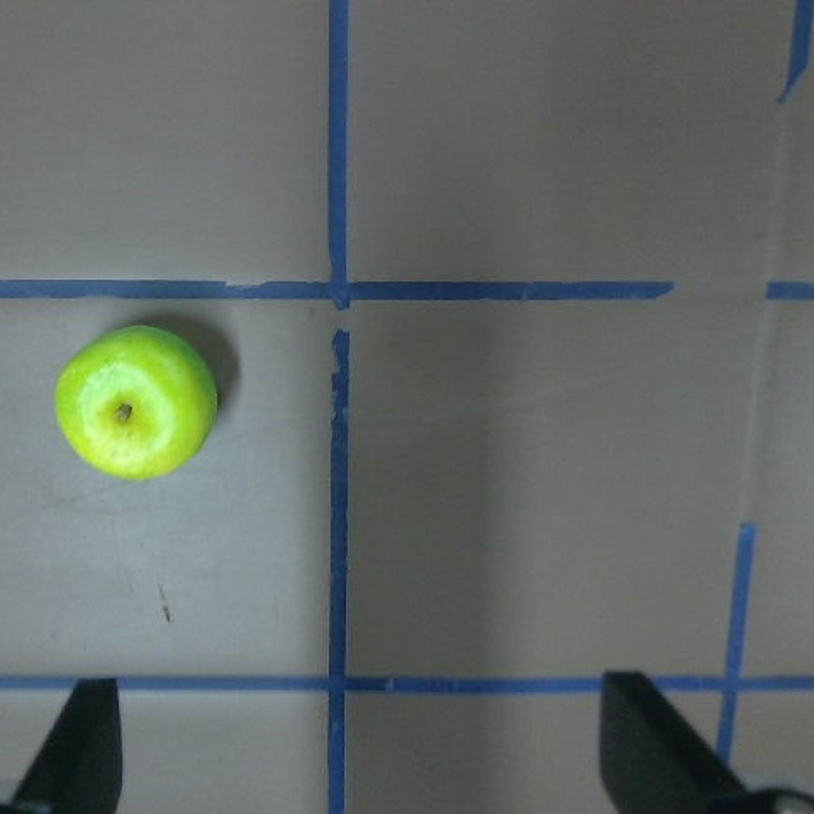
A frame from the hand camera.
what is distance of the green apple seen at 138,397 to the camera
388 mm.
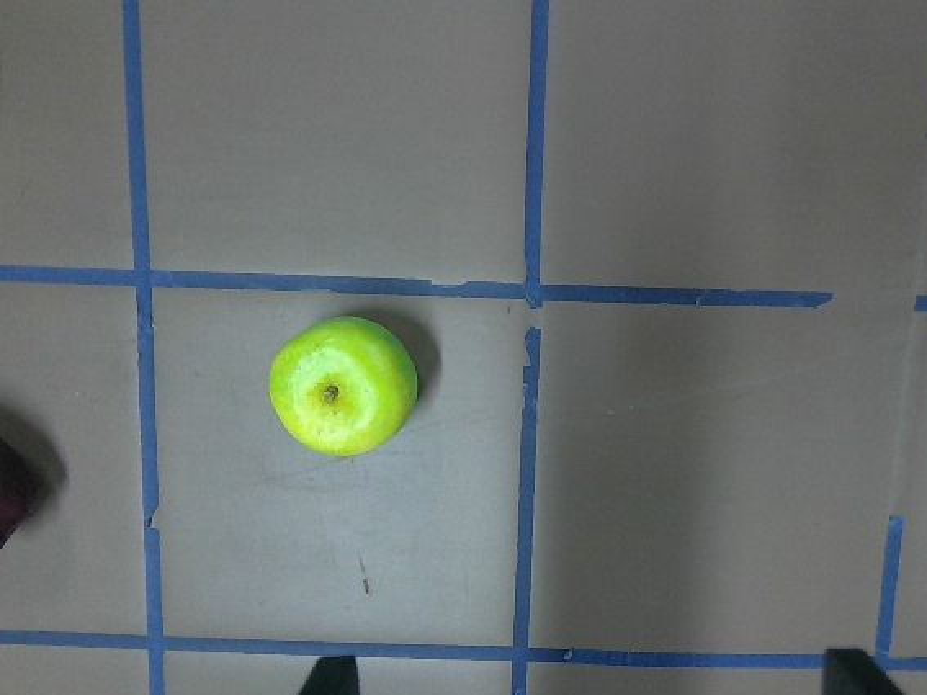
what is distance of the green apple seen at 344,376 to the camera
415 mm.
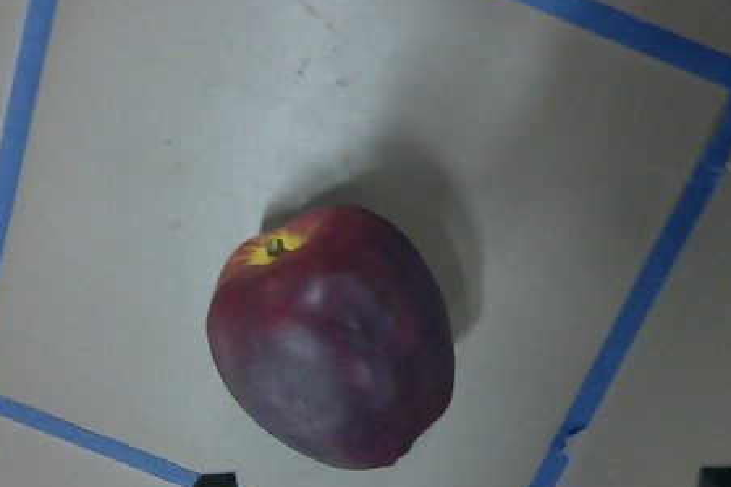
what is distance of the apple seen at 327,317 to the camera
226 mm.
